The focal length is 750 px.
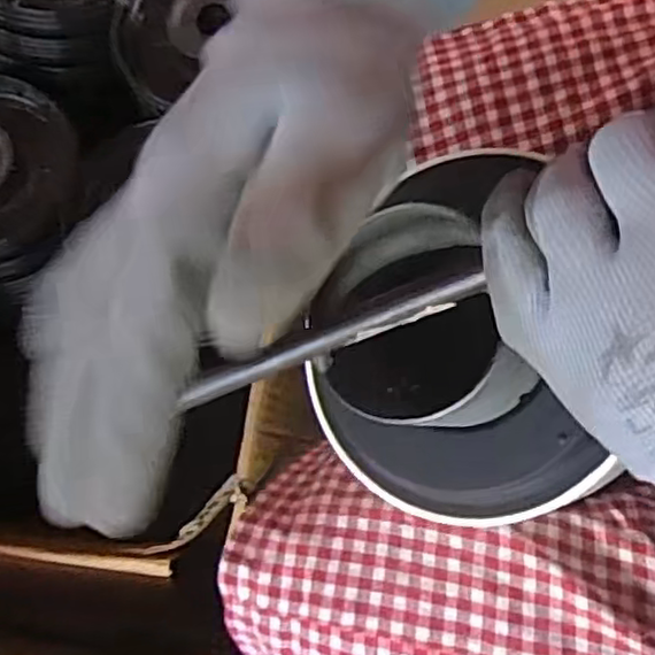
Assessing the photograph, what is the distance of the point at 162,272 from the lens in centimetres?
18.7

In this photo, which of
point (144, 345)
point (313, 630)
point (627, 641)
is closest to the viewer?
point (144, 345)

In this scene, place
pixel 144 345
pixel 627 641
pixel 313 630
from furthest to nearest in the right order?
1. pixel 313 630
2. pixel 627 641
3. pixel 144 345

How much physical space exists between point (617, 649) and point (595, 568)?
0.105 ft

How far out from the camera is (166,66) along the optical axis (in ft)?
1.81

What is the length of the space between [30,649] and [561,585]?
0.44 metres

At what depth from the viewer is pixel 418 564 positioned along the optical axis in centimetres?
32.6

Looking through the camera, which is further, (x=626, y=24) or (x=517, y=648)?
(x=626, y=24)

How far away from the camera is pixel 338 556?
0.34 m

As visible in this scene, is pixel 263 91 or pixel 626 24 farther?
pixel 626 24

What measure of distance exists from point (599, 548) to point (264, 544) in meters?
0.15

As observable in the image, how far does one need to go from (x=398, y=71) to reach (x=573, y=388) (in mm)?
94

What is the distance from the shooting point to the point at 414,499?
294 mm

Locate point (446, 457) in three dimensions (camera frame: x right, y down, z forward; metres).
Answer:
(0.046, 0.049, 0.283)

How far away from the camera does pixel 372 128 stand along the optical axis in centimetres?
18.5

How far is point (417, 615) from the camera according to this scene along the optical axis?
0.32 metres

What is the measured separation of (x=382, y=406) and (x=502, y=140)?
0.15m

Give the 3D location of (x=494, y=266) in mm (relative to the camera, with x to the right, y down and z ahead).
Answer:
(47, -17, 206)

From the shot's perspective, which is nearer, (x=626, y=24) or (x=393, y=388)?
(x=393, y=388)

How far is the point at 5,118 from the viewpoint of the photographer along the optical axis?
0.57m

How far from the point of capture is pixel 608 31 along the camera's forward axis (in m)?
0.36

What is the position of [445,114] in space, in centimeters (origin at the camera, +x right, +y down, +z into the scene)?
(6.0, -10.7, 36.9)

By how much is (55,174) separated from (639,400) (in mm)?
481
